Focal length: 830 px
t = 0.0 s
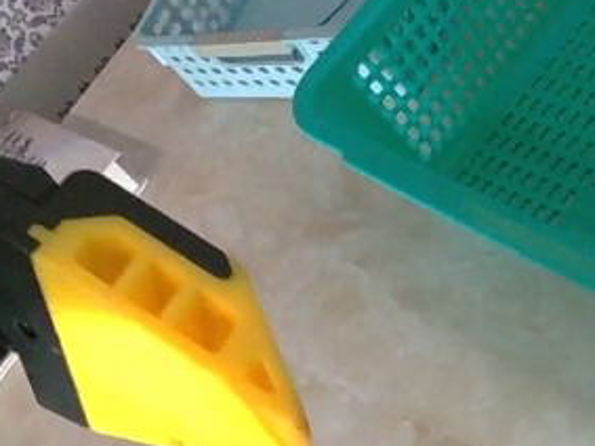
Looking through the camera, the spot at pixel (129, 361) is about 6 inches away.
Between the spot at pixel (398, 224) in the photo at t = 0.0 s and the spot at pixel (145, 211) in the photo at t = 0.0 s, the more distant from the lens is the spot at pixel (398, 224) in the photo at t = 0.0 s.
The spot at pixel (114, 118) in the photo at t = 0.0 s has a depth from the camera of 28 inches.
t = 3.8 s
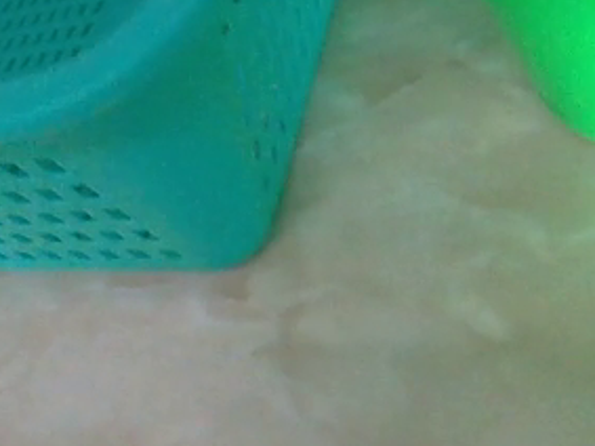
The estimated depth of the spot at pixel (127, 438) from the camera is 9 inches.
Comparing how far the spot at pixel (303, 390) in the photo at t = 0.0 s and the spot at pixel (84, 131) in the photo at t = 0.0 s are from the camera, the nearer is the spot at pixel (303, 390) in the photo at t = 0.0 s.
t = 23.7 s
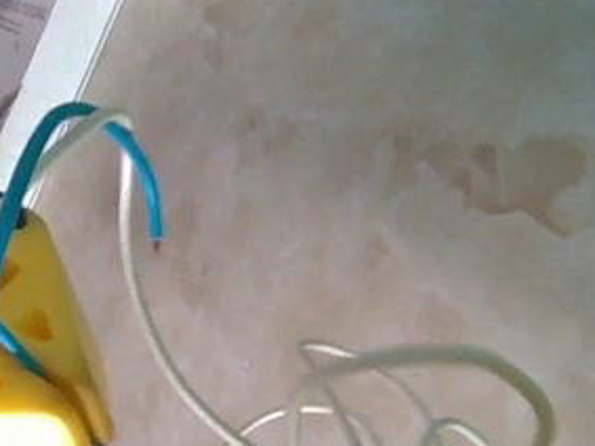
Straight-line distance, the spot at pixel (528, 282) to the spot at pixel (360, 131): 4 inches.
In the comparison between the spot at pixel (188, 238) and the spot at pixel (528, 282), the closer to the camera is the spot at pixel (528, 282).
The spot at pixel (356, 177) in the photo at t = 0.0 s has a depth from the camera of 21 inches.
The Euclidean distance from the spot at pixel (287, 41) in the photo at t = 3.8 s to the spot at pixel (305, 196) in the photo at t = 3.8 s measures 2 inches.
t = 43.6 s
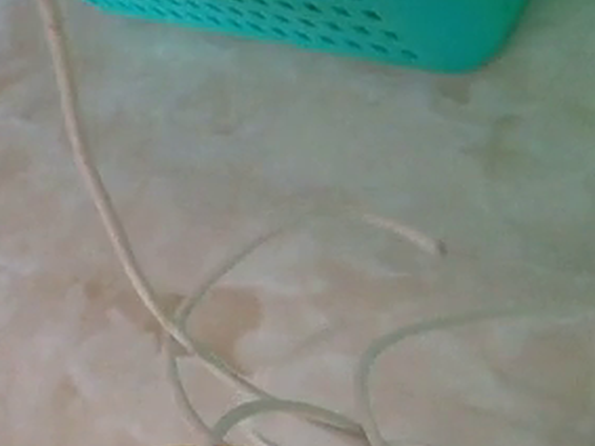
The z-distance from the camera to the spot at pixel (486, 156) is 10 inches.
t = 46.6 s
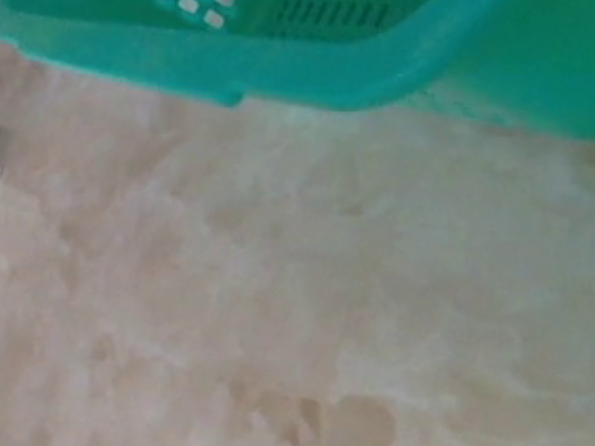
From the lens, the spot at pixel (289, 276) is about 12 inches away.
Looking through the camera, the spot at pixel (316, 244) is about 12 inches away.
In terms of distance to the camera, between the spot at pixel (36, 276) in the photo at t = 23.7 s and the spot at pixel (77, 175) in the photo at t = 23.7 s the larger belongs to the spot at pixel (77, 175) in the photo at t = 23.7 s.
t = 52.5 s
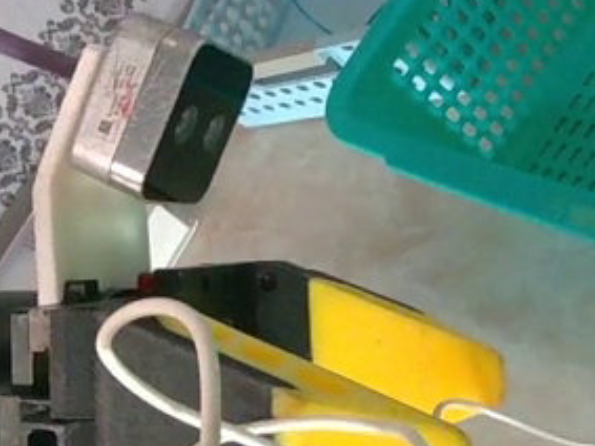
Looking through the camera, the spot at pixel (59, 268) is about 8 inches away.
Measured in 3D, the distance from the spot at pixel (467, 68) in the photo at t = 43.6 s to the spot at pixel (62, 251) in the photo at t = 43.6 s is 6 inches.
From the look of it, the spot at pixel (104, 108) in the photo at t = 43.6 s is 13 inches from the camera.
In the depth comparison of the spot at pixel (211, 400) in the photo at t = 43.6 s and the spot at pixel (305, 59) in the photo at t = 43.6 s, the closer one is the spot at pixel (211, 400) in the photo at t = 43.6 s.
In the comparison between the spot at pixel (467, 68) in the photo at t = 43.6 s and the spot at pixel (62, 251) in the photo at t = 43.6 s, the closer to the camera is the spot at pixel (467, 68) in the photo at t = 43.6 s.
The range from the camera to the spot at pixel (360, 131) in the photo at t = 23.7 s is 12 inches.
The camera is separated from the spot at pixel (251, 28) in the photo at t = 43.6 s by 12 inches.
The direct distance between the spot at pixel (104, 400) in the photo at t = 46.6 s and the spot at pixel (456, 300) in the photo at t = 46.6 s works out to 7 inches.
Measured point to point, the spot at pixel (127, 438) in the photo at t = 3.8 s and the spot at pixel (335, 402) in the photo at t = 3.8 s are 2 inches apart.
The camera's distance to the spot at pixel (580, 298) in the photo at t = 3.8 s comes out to 8 inches.
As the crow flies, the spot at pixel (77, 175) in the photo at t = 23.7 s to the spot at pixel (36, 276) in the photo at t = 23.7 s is 15 inches.
